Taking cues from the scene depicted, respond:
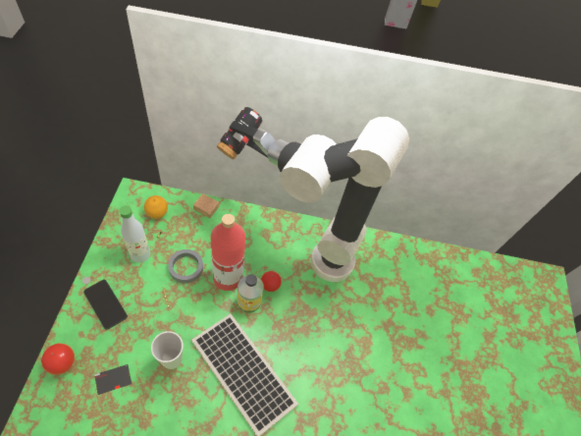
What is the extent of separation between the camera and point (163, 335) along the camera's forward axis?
106.8 centimetres

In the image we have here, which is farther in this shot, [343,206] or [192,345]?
[192,345]

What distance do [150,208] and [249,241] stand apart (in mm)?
320

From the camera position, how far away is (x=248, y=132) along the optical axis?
1.030 meters

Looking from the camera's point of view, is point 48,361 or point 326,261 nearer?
point 48,361

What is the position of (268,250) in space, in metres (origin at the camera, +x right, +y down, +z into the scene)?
(-0.069, 0.102, 1.355)

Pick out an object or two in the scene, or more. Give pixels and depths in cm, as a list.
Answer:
- box (206, 205): 138.7 cm
- card (113, 379): 108.3 cm
- bottle (249, 294): 114.5 cm

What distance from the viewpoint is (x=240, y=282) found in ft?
3.813

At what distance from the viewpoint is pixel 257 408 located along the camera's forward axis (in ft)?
3.533

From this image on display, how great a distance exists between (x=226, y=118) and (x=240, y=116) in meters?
0.464

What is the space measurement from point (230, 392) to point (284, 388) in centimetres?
13.9

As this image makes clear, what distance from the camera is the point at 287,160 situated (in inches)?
38.20

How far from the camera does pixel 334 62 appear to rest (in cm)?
130.9

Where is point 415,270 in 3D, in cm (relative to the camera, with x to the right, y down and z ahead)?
(38.4, 16.3, 138.2)

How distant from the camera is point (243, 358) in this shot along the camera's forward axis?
3.756 feet

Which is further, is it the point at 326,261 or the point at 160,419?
the point at 326,261

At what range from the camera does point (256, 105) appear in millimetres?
1482

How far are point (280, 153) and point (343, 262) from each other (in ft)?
1.296
